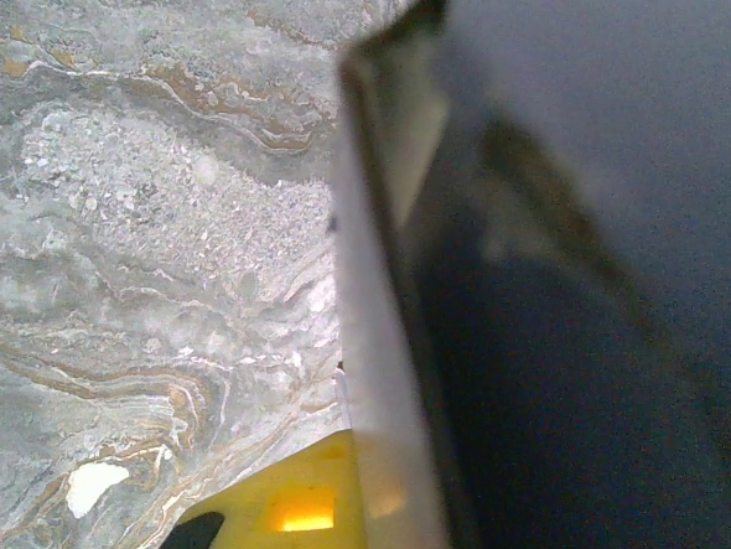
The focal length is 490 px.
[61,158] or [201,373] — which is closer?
[61,158]

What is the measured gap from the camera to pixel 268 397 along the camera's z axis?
24.1 cm

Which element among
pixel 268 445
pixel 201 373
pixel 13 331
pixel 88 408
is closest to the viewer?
pixel 13 331

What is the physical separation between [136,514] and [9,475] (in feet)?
0.17

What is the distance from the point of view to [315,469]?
0.245 feet

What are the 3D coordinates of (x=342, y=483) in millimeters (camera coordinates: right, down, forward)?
(-3, 31, 71)

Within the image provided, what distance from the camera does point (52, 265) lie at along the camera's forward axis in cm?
15.9

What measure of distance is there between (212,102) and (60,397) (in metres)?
0.12

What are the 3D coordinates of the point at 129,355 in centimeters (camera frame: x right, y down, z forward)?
(-8.9, 3.1, 18.3)

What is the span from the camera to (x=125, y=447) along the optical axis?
186 mm

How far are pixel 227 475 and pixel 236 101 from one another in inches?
6.65

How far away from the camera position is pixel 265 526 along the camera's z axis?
0.06m

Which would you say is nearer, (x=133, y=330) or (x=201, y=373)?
(x=133, y=330)

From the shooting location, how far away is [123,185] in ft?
0.57

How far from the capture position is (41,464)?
6.42 inches

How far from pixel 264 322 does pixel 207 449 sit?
0.06m

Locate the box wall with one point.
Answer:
(380, 352)

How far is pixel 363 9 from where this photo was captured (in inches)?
10.36
